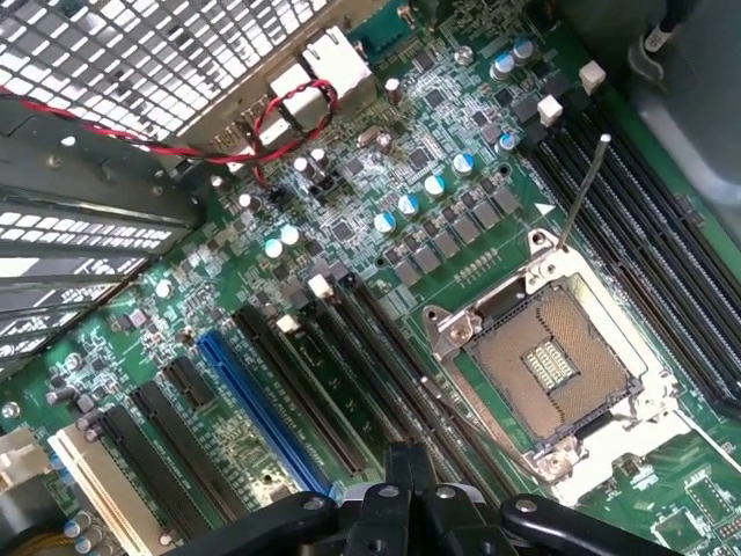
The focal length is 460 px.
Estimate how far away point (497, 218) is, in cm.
19.2
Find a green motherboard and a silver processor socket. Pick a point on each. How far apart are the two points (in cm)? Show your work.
Green motherboard: pixel (382, 232), depth ≈ 19.5 cm
Silver processor socket: pixel (556, 371), depth ≈ 19.9 cm
Difference across the image ≈ 9.7 cm
Depth difference = 19.9 − 19.5 = 0.4 cm
Distance = √(difference across the image² + depth difference²) = √(9.7² + 0.4²) = 9.7 cm
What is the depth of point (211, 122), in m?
0.180
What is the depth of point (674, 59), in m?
0.160
